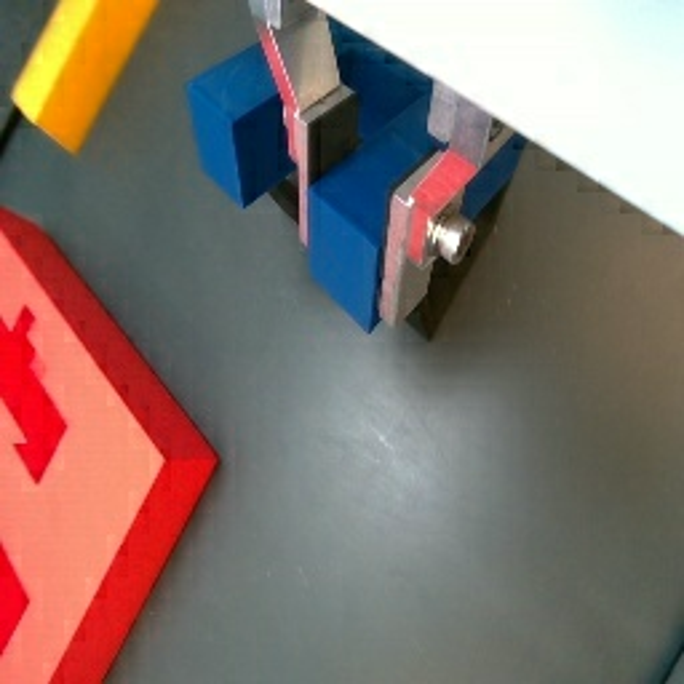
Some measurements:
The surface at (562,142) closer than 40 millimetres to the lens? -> no
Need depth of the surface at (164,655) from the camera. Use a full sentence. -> The range from the camera to the surface at (164,655) is 256 millimetres.
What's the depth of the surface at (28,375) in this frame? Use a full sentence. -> The distance between the lens and the surface at (28,375) is 286 millimetres.
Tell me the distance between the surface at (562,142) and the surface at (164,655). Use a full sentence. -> The direct distance between the surface at (562,142) and the surface at (164,655) works out to 291 millimetres.
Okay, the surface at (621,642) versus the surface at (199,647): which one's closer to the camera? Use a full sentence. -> From the camera's viewpoint, the closer of the surface at (621,642) and the surface at (199,647) is the surface at (621,642).
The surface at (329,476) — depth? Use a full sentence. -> In this image, the depth of the surface at (329,476) is roughly 240 millimetres.
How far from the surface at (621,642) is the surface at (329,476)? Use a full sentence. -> The distance from the surface at (329,476) to the surface at (621,642) is 148 millimetres.
